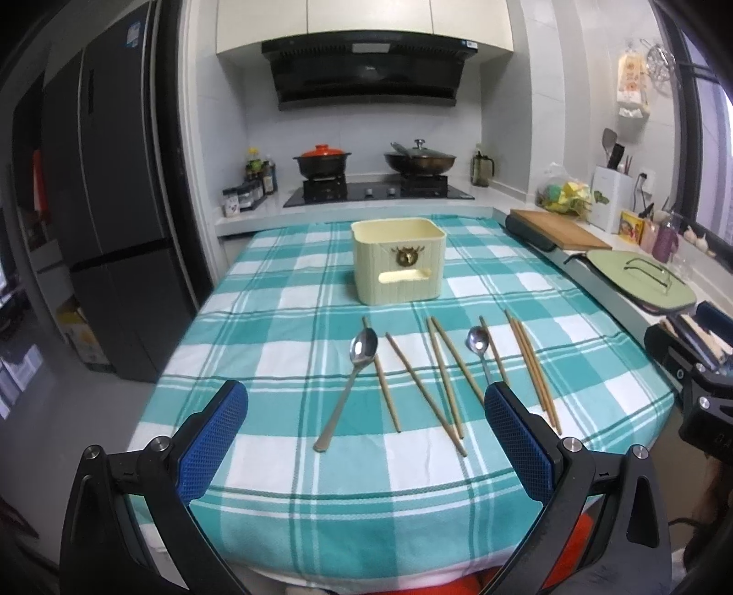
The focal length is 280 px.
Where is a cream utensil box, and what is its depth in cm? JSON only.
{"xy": [398, 255], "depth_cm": 46.4}
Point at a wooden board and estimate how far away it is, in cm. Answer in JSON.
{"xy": [553, 226], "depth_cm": 67.8}
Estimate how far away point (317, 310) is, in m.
0.512
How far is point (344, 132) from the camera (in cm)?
125.1
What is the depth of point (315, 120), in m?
1.201
